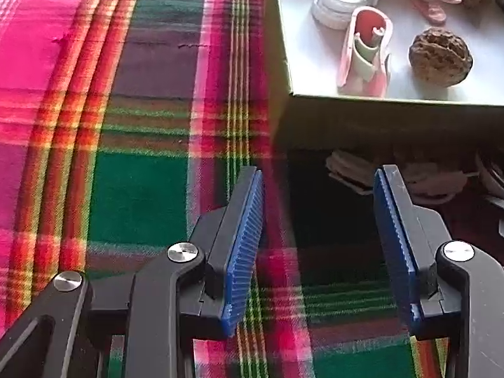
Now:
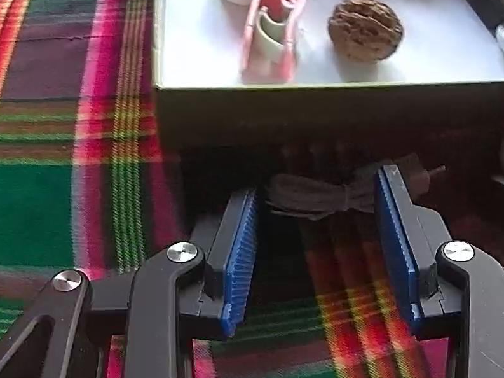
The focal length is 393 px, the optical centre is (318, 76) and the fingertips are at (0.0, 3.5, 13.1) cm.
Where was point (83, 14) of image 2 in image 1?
[189, 25]
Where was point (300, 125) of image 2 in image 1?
[393, 133]
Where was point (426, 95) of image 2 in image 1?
[489, 115]
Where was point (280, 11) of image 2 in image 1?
[371, 37]
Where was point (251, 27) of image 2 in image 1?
[350, 49]
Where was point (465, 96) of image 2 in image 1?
out of view
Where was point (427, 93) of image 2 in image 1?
[489, 113]
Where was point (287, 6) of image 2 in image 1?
[378, 34]
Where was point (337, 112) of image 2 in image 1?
[424, 124]
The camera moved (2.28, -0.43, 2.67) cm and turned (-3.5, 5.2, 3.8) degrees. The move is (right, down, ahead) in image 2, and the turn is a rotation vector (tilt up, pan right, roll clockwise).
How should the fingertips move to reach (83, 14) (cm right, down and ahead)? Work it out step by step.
Same point in image 1: (189, 25)
Lens distortion: too large to triangulate
Estimated depth: about 15.0 cm
Right of the camera: about -10.4 cm
Down from the camera: about -2.7 cm
Offset = (right, down, depth) - fingertips = (-10.4, -2.7, 15.0) - (0.0, 3.5, 13.1) = (-10.4, -6.2, 1.9) cm
Between the fingers? no
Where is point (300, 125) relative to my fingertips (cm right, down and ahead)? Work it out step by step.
Same point in image 1: (393, 133)
Lens distortion: small
Without the rotation = (393, 133) rotated by (3.5, -5.2, -3.8) degrees = (359, 104)
Shift in x = 359 - 300 = 59 px
Pixels from centre = 359 - 318 = 41 px
Depth = (focal length * move right - pixels from centre * move ahead) / shift = (393 * 2.28 - 41 * 2.67) / 59 = (896.04 - 109.47) / 59 = 786.57 / 59 = 13.3 cm
Right of the camera = (x - centre x) * depth / focal length = (300 - 318) * 13.3 / 393 = -0.6 cm
Down from the camera = (y - centre y) * depth / focal length = (125 - 76) * 13.3 / 393 = 1.7 cm
Offset = (right, down, depth) - fingertips = (-0.6, 1.7, 13.3) - (0.0, 3.5, 13.1) = (-0.6, -1.8, 0.2) cm
Between the fingers? maybe
